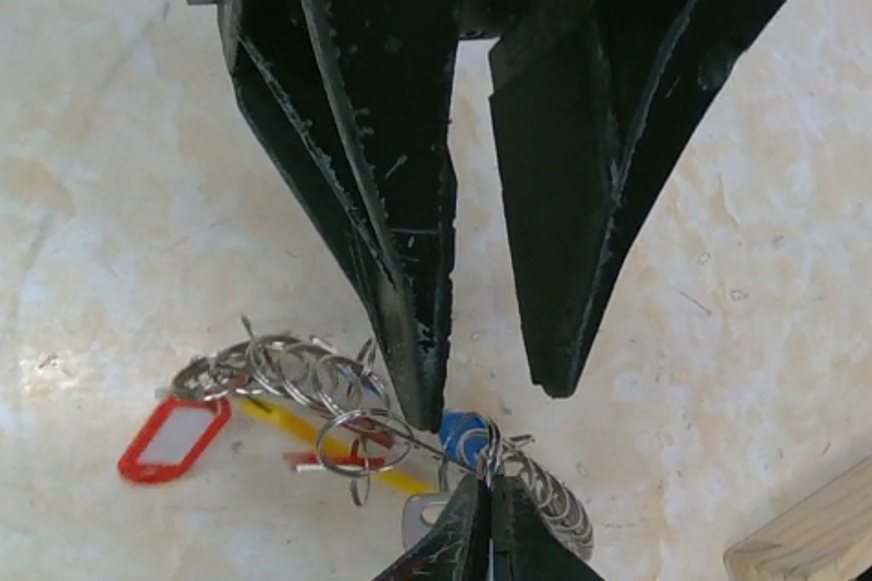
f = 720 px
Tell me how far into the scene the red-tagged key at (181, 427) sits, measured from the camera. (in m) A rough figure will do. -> 0.23 m
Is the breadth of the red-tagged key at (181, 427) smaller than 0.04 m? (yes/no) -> Yes
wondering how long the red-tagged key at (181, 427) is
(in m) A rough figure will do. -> 0.03 m
